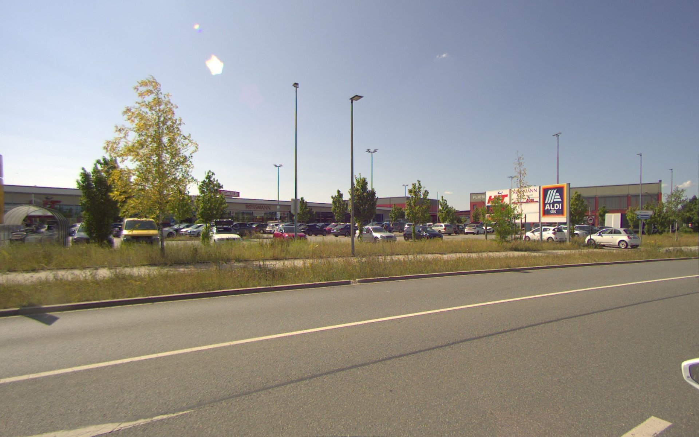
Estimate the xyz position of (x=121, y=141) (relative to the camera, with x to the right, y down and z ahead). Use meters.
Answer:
(-9.20, -3.06, 14.29)

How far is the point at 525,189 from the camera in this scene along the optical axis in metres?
29.4

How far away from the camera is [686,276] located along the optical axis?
10.7m

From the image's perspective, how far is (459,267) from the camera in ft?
40.8

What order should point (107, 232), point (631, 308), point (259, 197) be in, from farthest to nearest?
point (259, 197) > point (107, 232) > point (631, 308)

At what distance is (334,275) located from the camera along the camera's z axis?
1011 centimetres

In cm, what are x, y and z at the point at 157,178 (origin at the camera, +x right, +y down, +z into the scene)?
(-750, -156, 1377)

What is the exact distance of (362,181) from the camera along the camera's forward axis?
25.6 meters

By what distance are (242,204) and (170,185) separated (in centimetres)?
6503

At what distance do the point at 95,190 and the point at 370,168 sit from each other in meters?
31.7

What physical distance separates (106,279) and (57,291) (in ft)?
5.97

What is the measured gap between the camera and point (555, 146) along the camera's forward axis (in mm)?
36755

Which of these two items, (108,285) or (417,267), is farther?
(417,267)

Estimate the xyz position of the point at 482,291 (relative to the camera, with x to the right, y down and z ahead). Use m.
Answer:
(2.94, 1.53, 8.06)

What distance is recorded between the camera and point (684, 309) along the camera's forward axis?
6.36 metres

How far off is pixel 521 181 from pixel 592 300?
20259mm

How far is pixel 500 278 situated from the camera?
10338mm

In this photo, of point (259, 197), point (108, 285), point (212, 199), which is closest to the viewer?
point (108, 285)

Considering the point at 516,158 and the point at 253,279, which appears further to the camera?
the point at 516,158

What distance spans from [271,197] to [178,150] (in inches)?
2486

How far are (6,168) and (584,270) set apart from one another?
16.0 meters

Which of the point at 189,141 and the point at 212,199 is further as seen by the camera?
the point at 212,199

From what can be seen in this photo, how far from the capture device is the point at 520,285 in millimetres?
8993
